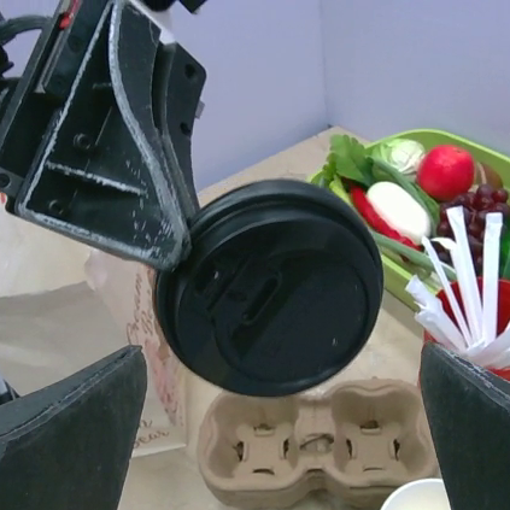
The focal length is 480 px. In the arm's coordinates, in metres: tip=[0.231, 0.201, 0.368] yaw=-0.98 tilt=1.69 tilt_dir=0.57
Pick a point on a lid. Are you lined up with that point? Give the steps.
Lid: pixel (270, 287)
Spot straight below the gripper: below the picture
Gap right in the picture ≈ -0.004 m
Gap up in the picture ≈ 0.029 m
Picture right, in the arm's axes = (cos(yaw), sin(yaw)) = (cos(-0.98), sin(-0.98)) = (0.557, -0.830)
Picture up, in the arm's axes = (-sin(yaw), cos(yaw)) = (0.830, 0.557)
Move = gap right × picture right + gap up × picture up = -0.004 × (0.557, -0.830) + 0.029 × (0.830, 0.557) = (0.022, 0.019) m
New position = tip + move = (0.231, 0.201) + (0.022, 0.019) = (0.253, 0.220) m
Length of the move = √(0.022² + 0.019²) = 0.029 m
Lined up (within 0.02 m)? 0.029 ≥ 0.02, so no
